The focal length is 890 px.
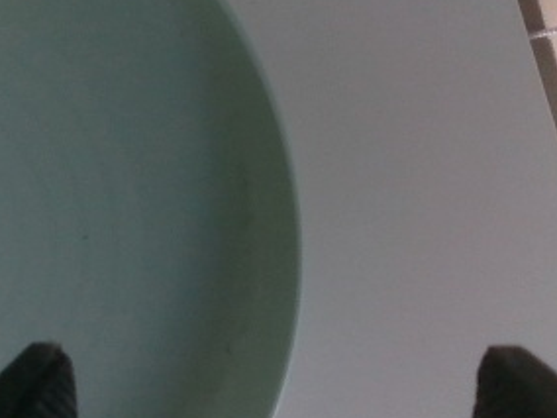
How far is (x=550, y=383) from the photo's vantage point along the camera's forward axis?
0.346 ft

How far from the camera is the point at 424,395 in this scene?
208 millimetres

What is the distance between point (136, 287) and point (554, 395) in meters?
0.11

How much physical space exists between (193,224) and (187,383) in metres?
0.04

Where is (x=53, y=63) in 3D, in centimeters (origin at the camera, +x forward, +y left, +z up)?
(18.9, 4.9, 3.2)

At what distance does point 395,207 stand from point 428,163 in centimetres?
1.2

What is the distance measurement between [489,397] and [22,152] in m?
0.12

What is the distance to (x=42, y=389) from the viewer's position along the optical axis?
0.327 feet

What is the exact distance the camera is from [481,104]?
19.6 centimetres

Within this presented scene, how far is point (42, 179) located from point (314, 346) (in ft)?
0.24

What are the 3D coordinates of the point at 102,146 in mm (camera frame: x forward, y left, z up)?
(192, 38, 14)

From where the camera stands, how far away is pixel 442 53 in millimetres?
195

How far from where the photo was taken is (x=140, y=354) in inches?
7.76

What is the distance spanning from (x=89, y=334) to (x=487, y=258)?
0.295 feet

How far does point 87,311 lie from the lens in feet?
0.65

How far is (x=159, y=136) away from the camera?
7.53 inches

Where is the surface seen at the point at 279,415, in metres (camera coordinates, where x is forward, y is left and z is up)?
(0.206, 0.000, -0.047)

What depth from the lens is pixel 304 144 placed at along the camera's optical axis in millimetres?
199
